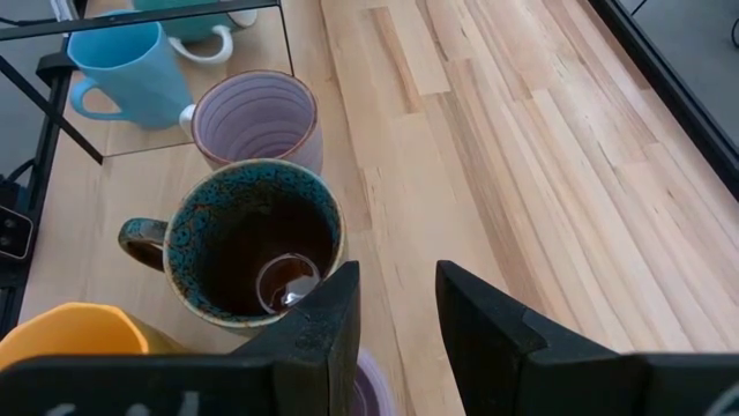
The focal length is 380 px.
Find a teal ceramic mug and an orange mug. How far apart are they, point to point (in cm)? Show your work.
Teal ceramic mug: at (245, 250), depth: about 27.3 cm
Orange mug: at (81, 328), depth: about 20.5 cm
Offset across the image: about 7.8 cm
Depth offset = 27.3 - 20.5 = 6.8 cm
Straight-line distance = sqrt(offset across the image^2 + depth offset^2) = sqrt(7.8^2 + 6.8^2) = 10.3 cm
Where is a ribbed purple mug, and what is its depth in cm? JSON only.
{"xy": [252, 119], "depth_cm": 29.2}
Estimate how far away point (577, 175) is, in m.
0.408
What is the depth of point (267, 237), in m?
0.281
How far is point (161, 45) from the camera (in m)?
0.371
